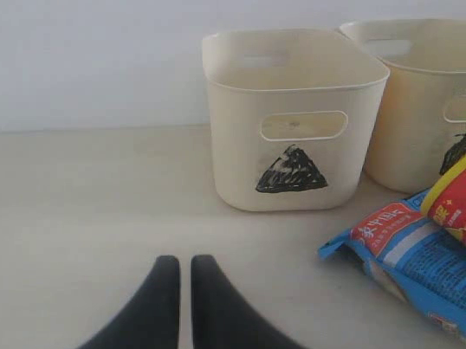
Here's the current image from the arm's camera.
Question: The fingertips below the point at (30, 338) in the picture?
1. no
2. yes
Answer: 1. no

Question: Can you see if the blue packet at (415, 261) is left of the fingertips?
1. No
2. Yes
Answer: 1. No

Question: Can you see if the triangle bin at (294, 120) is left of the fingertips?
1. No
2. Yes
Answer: 1. No

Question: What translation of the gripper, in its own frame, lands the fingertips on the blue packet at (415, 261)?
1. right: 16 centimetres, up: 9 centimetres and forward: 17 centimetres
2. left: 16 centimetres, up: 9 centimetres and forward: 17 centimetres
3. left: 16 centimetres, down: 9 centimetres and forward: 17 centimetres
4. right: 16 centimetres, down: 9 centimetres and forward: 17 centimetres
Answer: 4. right: 16 centimetres, down: 9 centimetres and forward: 17 centimetres

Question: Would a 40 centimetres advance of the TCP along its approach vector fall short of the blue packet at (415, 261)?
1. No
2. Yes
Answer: 1. No

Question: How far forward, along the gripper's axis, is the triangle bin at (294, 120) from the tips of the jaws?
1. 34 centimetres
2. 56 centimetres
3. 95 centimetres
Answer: 1. 34 centimetres

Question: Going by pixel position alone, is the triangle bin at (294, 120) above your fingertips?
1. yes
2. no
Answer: 1. yes

